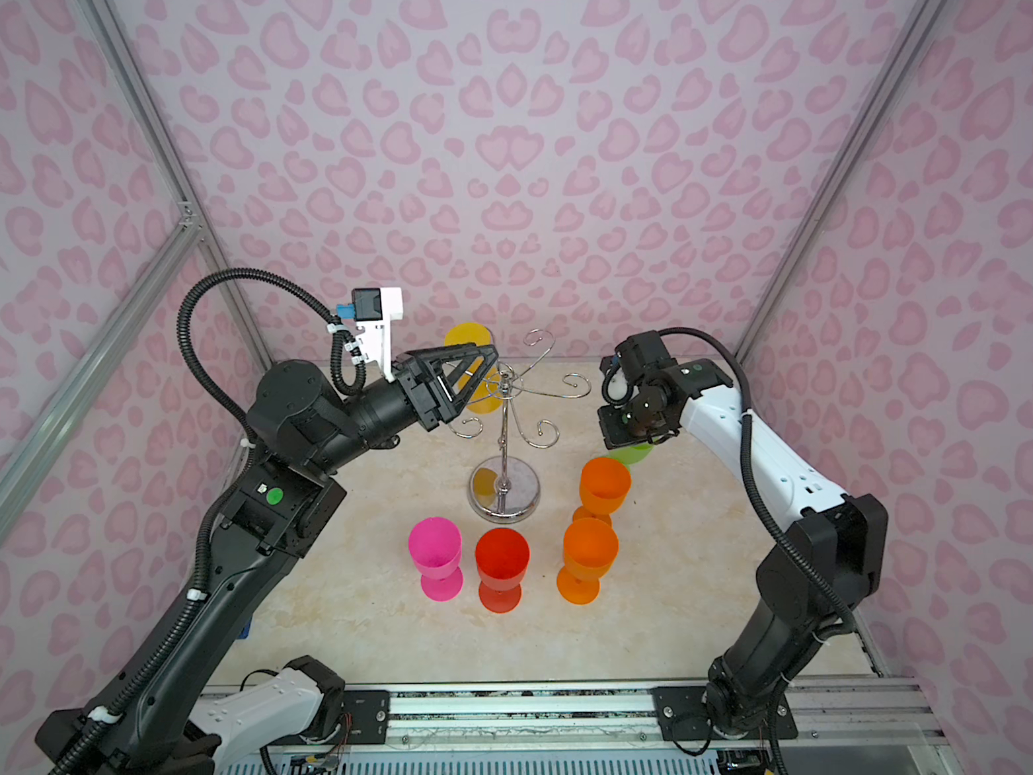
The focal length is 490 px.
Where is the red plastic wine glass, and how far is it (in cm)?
(502, 555), 76.1 cm
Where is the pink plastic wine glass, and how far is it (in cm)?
(436, 546), 79.3 cm
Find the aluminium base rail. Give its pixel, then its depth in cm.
(891, 728), 73.6 cm
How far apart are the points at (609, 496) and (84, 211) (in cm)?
89.5
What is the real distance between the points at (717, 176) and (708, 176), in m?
0.017
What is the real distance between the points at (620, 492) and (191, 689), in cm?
63.6
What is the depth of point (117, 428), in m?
0.781
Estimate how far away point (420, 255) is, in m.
1.040
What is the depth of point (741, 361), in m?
1.245
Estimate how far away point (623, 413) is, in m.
0.751
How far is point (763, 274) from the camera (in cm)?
107.8
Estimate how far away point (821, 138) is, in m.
0.868
